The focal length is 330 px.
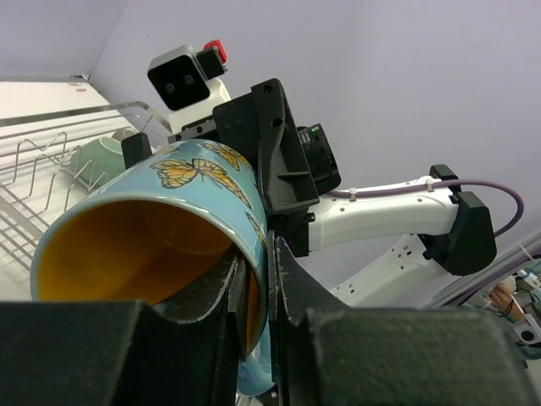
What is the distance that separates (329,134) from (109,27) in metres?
0.602

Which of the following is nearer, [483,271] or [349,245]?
[483,271]

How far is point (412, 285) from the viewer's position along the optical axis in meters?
0.460

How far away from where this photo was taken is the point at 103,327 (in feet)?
0.108

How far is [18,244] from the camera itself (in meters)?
0.411

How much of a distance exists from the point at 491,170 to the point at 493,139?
6.7 cm

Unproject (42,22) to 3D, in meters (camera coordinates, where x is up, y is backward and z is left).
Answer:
(0.366, -0.652, 0.466)

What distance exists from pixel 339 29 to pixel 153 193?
70.0 centimetres

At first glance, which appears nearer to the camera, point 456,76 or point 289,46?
point 456,76

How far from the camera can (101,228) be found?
147 mm

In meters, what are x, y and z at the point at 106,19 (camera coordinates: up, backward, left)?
(0.442, -0.773, 0.403)

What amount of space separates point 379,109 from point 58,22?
0.701m

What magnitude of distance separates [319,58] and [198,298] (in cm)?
73.0

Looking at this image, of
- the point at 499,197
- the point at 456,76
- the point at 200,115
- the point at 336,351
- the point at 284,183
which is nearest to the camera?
the point at 336,351

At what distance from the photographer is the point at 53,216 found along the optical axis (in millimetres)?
500

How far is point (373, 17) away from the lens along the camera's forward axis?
0.660 meters

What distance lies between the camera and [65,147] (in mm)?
608

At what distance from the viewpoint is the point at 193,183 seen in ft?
0.409

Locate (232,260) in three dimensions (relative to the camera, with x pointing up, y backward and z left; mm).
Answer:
(-18, -112, 15)

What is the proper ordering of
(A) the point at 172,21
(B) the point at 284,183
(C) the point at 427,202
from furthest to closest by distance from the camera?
(A) the point at 172,21, (C) the point at 427,202, (B) the point at 284,183

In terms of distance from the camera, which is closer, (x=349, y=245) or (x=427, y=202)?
(x=427, y=202)

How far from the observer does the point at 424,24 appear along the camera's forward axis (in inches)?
25.16

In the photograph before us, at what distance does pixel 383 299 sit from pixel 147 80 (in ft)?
2.492
